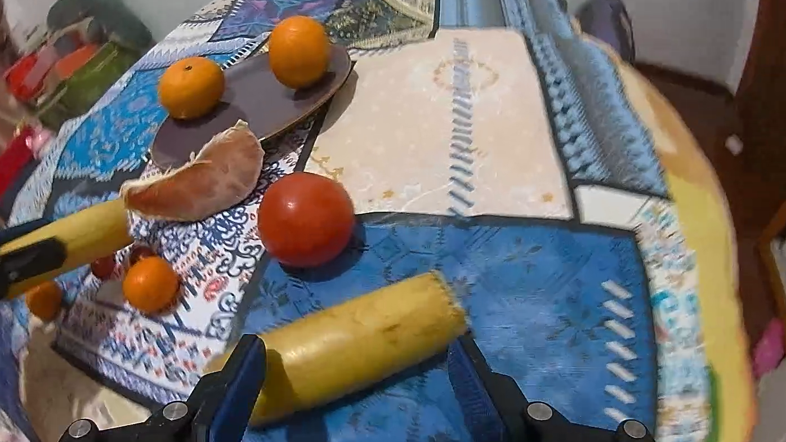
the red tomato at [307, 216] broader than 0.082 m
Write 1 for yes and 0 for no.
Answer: 0
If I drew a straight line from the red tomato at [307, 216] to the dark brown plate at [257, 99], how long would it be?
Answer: 0.194 m
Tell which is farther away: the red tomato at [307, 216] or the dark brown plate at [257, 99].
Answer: the dark brown plate
